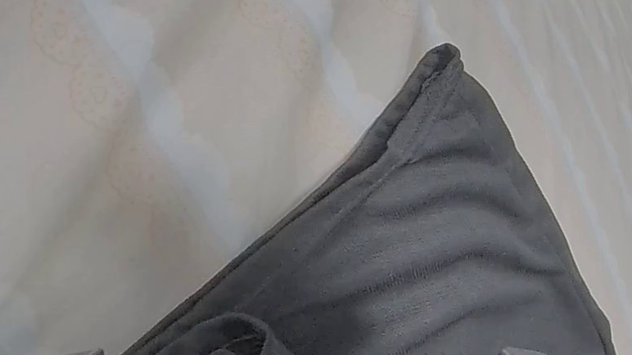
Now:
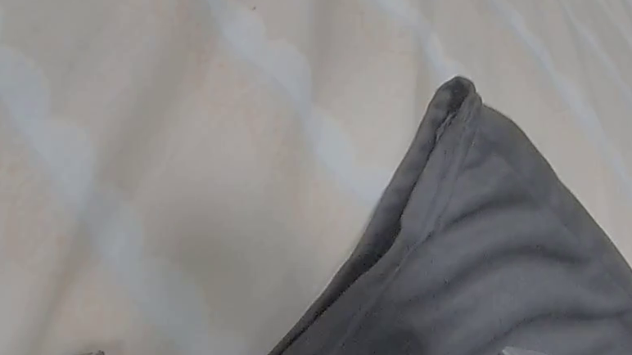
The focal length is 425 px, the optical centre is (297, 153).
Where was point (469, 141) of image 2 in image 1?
[448, 97]
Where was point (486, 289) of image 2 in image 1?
[445, 218]
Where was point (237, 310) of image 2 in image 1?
[250, 189]
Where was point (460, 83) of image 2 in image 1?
[447, 49]
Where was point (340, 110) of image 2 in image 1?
[349, 49]
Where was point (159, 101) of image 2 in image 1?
[208, 10]
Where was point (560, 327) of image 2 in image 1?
[500, 268]
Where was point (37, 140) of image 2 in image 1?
[103, 21]
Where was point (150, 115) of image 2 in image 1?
[199, 19]
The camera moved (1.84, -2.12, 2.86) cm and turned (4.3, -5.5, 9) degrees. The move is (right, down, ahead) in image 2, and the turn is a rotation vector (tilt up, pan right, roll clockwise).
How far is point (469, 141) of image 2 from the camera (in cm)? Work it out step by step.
Same point in image 1: (448, 97)
Lens distortion: too large to triangulate
Depth: about 16.7 cm
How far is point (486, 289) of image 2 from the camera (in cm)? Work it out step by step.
Same point in image 1: (445, 218)
Lens distortion: too large to triangulate
Depth: about 15.2 cm
